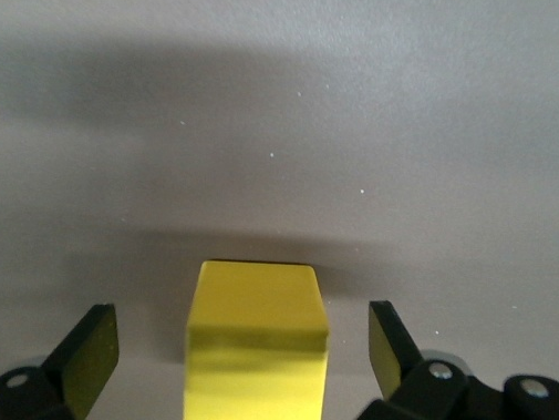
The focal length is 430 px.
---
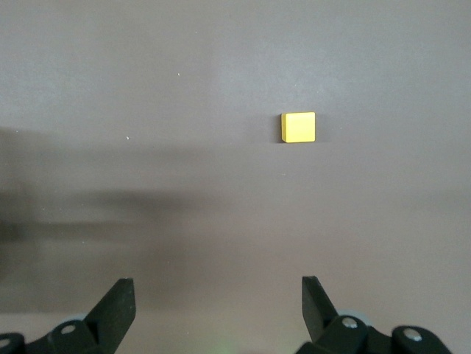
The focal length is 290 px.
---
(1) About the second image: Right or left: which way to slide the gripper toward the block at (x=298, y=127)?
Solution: right
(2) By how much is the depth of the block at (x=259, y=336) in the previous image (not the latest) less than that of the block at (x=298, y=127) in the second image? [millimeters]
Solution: 335 millimeters
